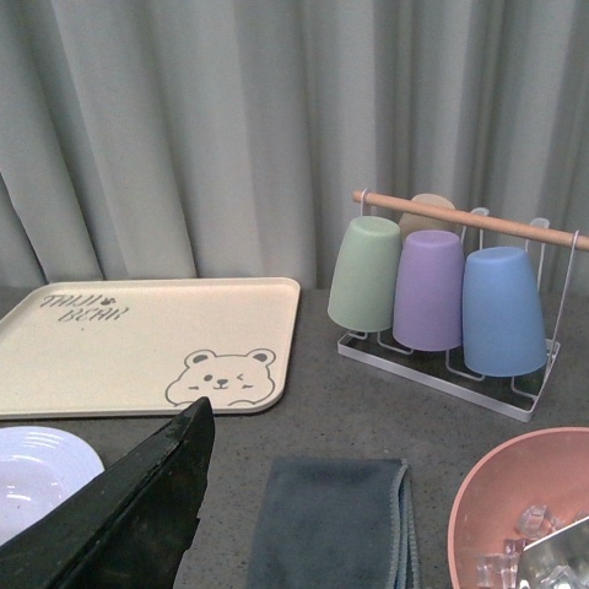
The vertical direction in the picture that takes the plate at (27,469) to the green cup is up.
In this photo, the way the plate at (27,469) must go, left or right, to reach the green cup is right.
